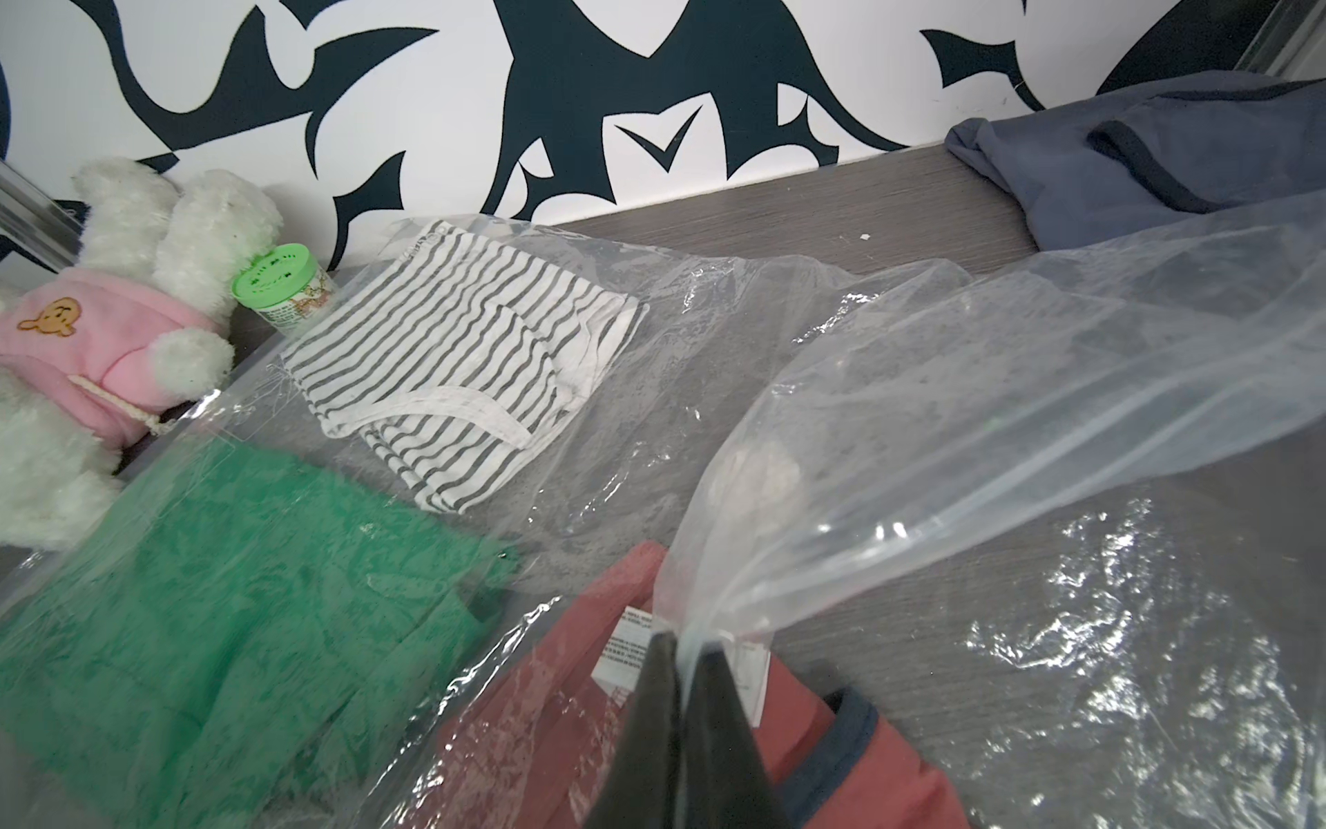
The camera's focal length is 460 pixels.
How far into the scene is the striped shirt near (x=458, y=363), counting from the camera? 14.4 inches
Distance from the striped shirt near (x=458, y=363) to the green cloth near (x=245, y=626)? 7.7 inches
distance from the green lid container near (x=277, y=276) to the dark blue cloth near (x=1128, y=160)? 28.6 inches
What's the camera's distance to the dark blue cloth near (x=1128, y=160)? 15.2 inches
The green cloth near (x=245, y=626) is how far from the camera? 10.5 inches
